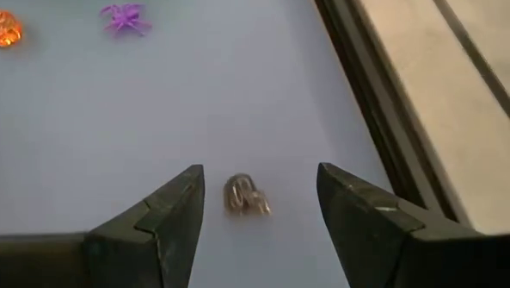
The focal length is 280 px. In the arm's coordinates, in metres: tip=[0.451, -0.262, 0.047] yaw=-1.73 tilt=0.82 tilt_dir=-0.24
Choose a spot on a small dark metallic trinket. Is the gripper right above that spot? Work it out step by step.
Small dark metallic trinket: at (246, 194)
Going straight down, the gripper lands at: (245, 205)
Offset right in the picture ≈ 0.000 m
Offset up in the picture ≈ 0.006 m
Picture right, in the arm's axes = (cos(yaw), sin(yaw)) = (cos(-1.73), sin(-1.73)) = (-0.159, -0.987)
Picture up, in the arm's axes = (-sin(yaw), cos(yaw)) = (0.987, -0.159)
Move = offset right × picture right + offset up × picture up = 0.000 × (-0.159, -0.987) + 0.006 × (0.987, -0.159) = (0.006, -0.001) m
New position = tip + move = (0.451, -0.262) + (0.006, -0.001) = (0.457, -0.263) m
Length of the move = √(0.006² + (-0.001)²) = 0.006 m
Lined up (within 0.02 m)? 0.006 < 0.02, so yes
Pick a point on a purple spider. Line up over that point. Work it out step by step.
Purple spider: at (125, 17)
Going straight down, the gripper lands at: (245, 205)
Offset right in the picture ≈ -0.083 m
Offset up in the picture ≈ 0.126 m
Picture right, in the arm's axes = (cos(yaw), sin(yaw)) = (cos(-1.73), sin(-1.73)) = (-0.159, -0.987)
Picture up, in the arm's axes = (-sin(yaw), cos(yaw)) = (0.987, -0.159)
Move = offset right × picture right + offset up × picture up = -0.083 × (-0.159, -0.987) + 0.126 × (0.987, -0.159) = (0.138, 0.062) m
New position = tip + move = (0.451, -0.262) + (0.138, 0.062) = (0.589, -0.200) m
Length of the move = √(0.138² + 0.062²) = 0.151 m
Lined up before the move (within 0.02 m)? 0.151 ≥ 0.02, so no
